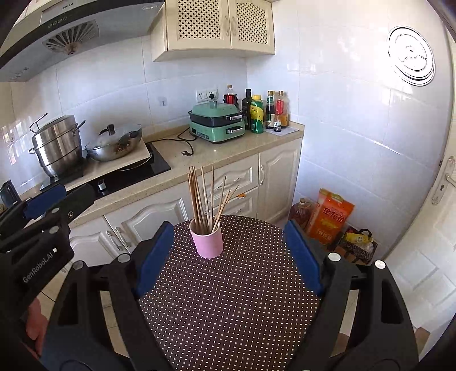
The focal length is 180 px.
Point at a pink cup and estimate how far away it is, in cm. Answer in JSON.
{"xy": [209, 246], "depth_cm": 43.9}
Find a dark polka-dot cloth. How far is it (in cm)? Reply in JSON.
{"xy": [241, 309], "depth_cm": 34.1}
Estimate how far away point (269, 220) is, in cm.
131.5
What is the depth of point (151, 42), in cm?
80.5
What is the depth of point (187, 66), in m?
1.041
